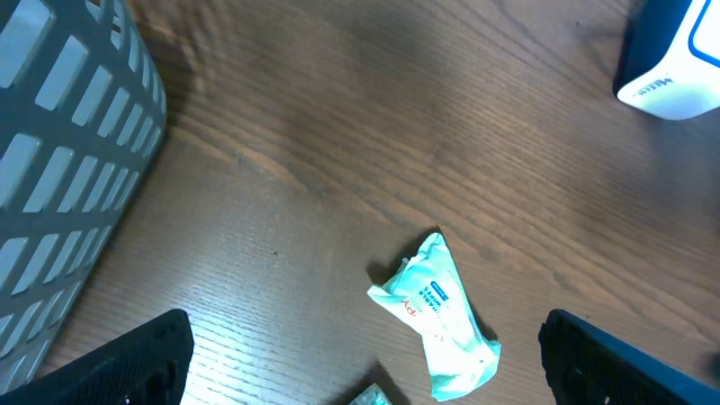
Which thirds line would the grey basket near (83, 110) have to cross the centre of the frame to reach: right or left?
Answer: Right.
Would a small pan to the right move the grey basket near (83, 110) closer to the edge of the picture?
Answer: Yes.
